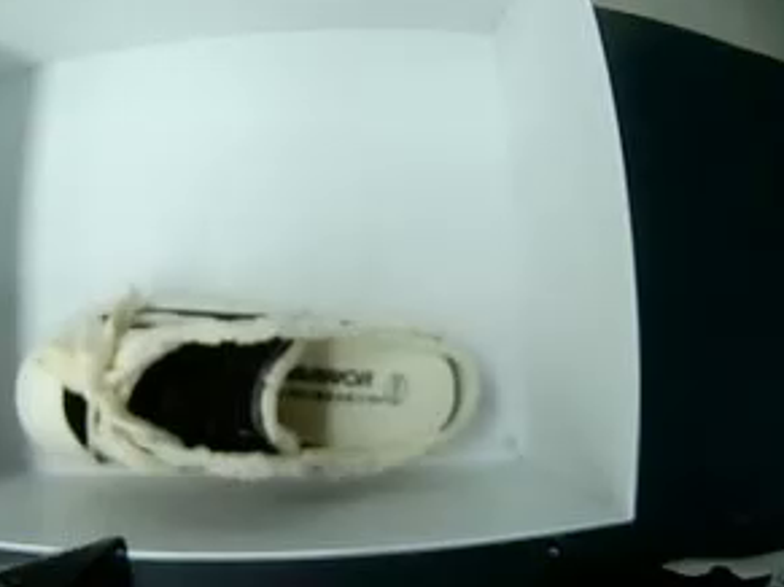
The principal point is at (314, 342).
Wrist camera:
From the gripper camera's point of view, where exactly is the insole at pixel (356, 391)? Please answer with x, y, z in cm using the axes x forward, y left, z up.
(31.3, -1.3, -2.2)
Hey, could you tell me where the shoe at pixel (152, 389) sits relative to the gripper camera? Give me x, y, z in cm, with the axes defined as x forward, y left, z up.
(28.2, 9.3, -1.9)
